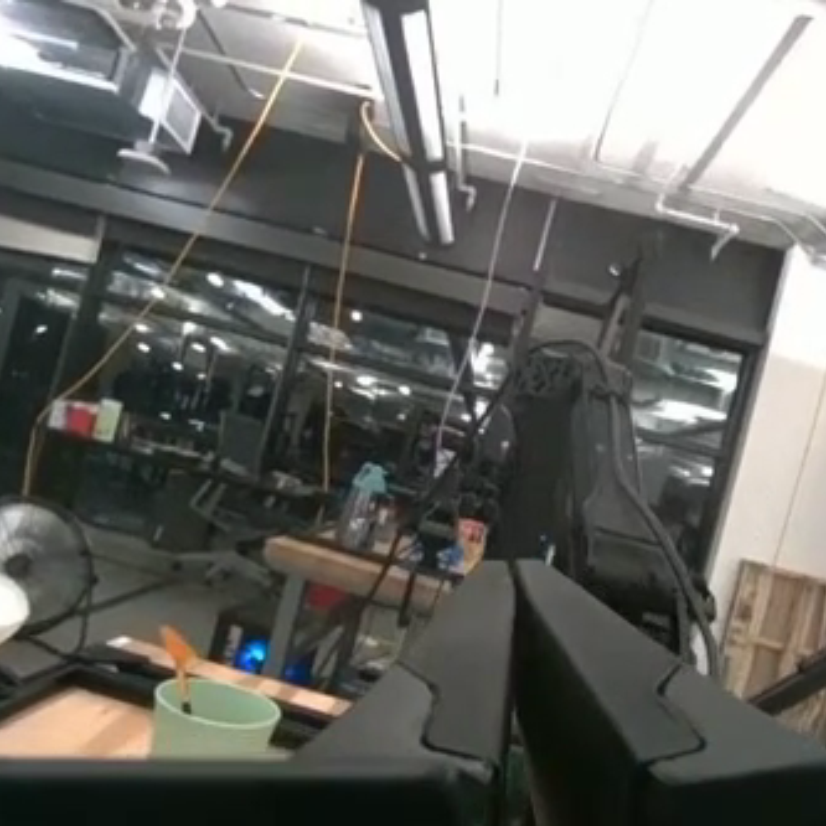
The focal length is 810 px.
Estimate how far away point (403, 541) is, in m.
2.368
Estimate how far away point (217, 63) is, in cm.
422.6
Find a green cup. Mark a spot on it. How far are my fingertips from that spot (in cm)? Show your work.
Where the fingertips would meet: at (523, 594), depth ≈ 11.0 cm
Green cup: at (226, 728), depth ≈ 49.2 cm
Forward = object depth − fingertip depth = 49.2 − 11.0 = 38.2 cm
Right of the fingertips ≈ -14.6 cm
Down from the fingertips ≈ 14.9 cm
Total distance = √(forward² + right² + down²) = √(38.2² + (-14.6)² + 14.9²) = 43.5 cm
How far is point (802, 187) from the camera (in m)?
4.048
